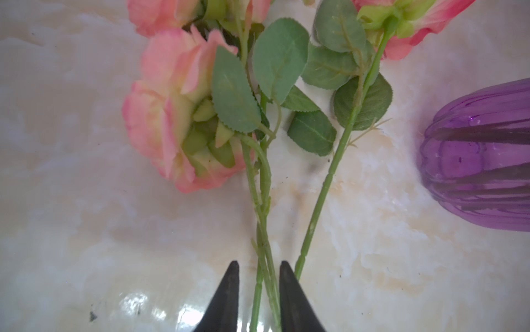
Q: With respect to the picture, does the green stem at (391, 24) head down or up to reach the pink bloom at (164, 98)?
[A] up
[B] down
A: [B] down
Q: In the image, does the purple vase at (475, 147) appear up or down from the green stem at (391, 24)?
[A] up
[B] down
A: [B] down
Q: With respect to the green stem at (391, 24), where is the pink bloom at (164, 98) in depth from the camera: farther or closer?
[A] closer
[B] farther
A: [A] closer
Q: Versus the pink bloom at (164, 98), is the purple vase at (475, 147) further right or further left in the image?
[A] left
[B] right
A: [B] right
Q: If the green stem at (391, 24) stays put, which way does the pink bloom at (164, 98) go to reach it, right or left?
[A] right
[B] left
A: [A] right
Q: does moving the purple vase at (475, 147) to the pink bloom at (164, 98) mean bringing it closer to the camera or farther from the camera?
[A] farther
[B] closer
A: [B] closer
